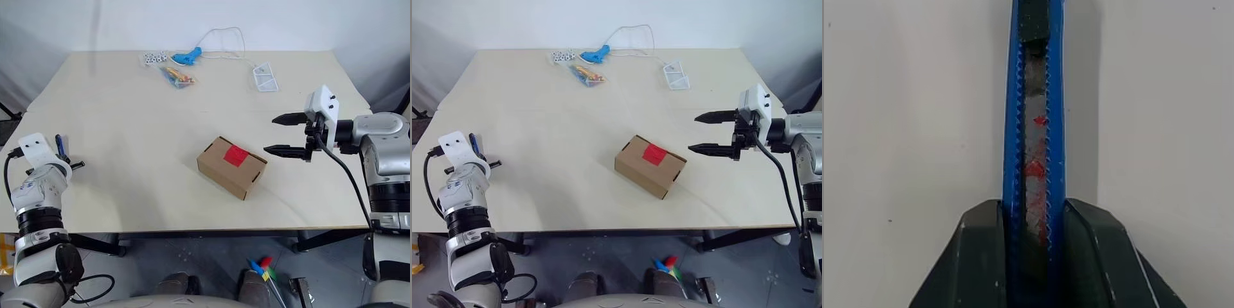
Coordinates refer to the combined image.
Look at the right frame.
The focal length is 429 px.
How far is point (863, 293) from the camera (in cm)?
9.8
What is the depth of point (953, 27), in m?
0.129
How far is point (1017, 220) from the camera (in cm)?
9.2
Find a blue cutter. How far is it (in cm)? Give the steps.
Pixel: (1032, 143)
Edge pixels: (1004, 155), (1064, 155)
Apparent span = 1064 - 1004 = 60 px
Real span ≈ 1.4 cm
Depth = focal length × real span / apparent span = 429 × 1.4 / 60 = 10.0 cm
